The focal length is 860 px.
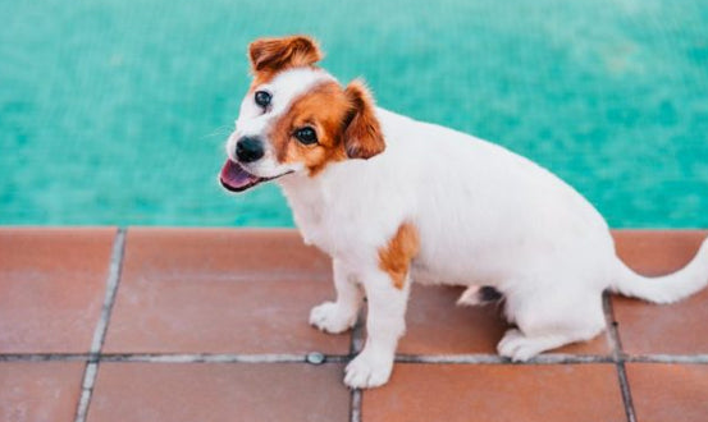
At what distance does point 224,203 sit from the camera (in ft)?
13.4

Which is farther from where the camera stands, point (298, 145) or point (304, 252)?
point (304, 252)

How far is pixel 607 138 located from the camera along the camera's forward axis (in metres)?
4.23

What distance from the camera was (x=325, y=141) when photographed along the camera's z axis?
2191mm

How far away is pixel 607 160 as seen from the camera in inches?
164

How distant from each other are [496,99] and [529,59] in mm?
350

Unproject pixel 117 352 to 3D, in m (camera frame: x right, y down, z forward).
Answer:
(-0.76, 0.45, 2.79)

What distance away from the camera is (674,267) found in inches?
121

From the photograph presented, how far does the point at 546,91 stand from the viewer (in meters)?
4.43

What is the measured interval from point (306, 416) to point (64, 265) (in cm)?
106

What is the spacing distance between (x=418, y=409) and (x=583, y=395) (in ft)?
1.72

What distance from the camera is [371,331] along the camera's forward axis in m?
2.65

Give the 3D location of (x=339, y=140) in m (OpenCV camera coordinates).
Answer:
(-0.04, -0.18, 2.22)

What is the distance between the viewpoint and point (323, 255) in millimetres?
3112

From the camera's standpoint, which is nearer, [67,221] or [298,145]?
[298,145]

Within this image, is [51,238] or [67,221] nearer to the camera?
[51,238]

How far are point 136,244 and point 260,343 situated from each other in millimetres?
638

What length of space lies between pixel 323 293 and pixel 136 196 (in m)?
1.49

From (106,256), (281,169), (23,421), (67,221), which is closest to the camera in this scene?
(281,169)

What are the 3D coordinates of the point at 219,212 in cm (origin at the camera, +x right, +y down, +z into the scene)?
(-63, 1, 406)

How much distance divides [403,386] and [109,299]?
105cm

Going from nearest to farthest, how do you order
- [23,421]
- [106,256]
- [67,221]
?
[23,421] < [106,256] < [67,221]

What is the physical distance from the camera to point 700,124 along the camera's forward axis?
4.26 m
